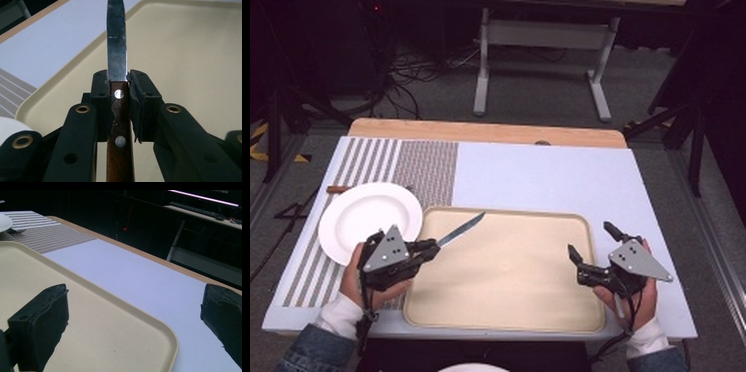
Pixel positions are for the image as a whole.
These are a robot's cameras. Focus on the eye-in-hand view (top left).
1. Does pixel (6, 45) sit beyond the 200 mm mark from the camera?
Yes
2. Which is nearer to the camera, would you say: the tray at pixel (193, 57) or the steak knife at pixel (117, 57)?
The steak knife
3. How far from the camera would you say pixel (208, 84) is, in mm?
209 mm
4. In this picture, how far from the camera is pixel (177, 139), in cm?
6.1 cm
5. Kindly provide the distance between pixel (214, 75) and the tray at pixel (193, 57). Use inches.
1.6 in
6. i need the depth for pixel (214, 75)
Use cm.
21.8 cm
